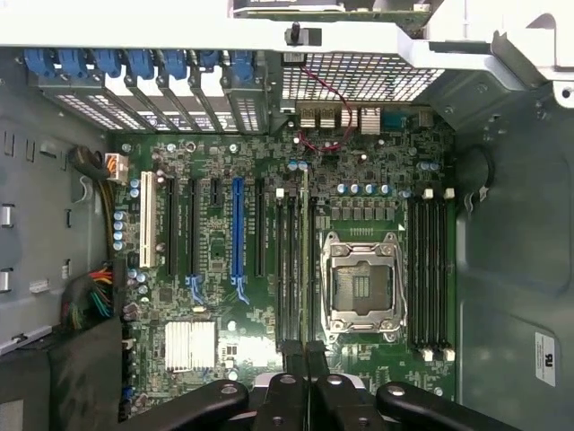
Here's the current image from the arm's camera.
For the empty processor socket @ (364,287) and pixel (524,248), which is farther from the camera? Use a full sentence.
Answer:
Of the empty processor socket @ (364,287) and pixel (524,248), the one with the larger depth is the empty processor socket @ (364,287).
When you look at this picture and think about how far things are from the camera, which would you say is nearer, the green motherboard @ (212,246) or pixel (226,34)? Use a full sentence.
Answer:
Depth-wise, of the green motherboard @ (212,246) and pixel (226,34), the nearer is pixel (226,34).
Need depth of pixel (424,382) from the camera. Answer in centimeters. Tell me briefly.
Answer:
The distance between the lens and pixel (424,382) is 33.3 cm.
Estimate the extra distance from the camera to pixel (378,184) compared with pixel (108,404). Answer in centimeters. Use a full sentence.
Answer:
Compared with pixel (108,404), pixel (378,184) is farther from the lens by 5.8 cm.
